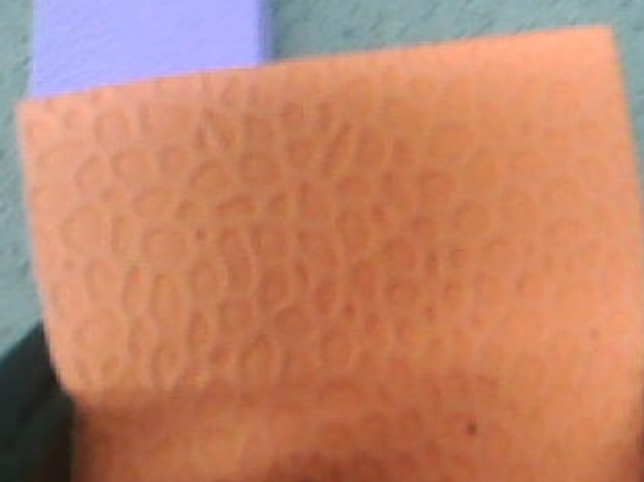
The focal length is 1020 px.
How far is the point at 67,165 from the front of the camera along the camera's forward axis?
95mm

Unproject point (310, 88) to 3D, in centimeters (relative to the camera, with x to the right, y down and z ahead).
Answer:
(-0.1, -1.5, 9.6)

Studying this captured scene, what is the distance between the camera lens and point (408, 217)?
3.80 inches

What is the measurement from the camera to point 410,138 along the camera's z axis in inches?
3.81

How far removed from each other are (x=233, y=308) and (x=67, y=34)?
7.56 inches

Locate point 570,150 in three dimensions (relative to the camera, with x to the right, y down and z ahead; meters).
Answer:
(0.024, -0.009, 0.098)

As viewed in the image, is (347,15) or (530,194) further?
(347,15)

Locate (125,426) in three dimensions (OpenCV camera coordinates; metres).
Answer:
(-0.018, 0.017, 0.095)

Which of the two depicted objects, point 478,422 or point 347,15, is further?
point 347,15

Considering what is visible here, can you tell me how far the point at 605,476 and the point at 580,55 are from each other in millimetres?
40

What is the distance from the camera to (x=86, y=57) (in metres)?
0.266

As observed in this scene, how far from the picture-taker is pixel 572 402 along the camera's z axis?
0.096 metres

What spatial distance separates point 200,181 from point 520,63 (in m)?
0.033

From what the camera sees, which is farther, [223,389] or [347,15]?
[347,15]

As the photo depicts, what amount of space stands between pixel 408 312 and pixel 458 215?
1.0cm

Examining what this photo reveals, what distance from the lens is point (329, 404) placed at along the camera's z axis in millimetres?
96

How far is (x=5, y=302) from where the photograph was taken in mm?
311

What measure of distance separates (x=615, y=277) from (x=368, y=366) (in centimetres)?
2.5

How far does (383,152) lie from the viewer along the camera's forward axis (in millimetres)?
97

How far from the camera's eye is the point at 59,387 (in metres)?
0.097
